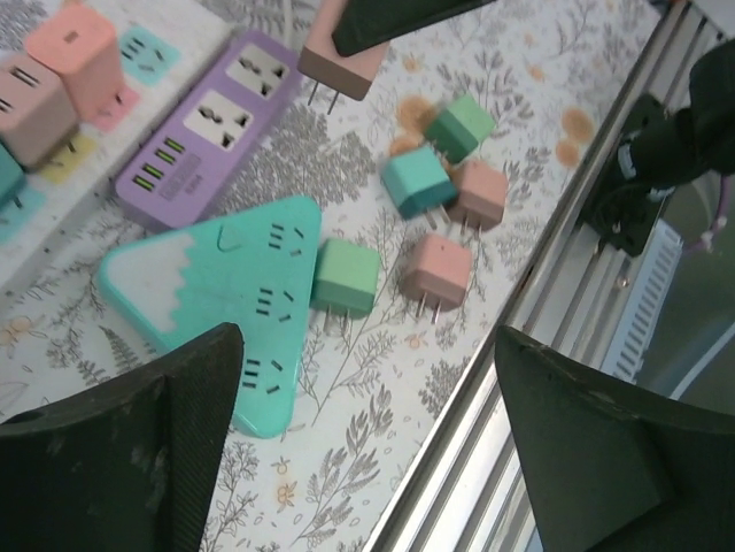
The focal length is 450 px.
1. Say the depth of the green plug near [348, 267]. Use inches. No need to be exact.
12
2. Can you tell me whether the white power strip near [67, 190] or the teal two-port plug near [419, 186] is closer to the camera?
white power strip
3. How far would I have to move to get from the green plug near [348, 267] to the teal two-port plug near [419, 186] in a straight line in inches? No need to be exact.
3
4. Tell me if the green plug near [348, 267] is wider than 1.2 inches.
yes
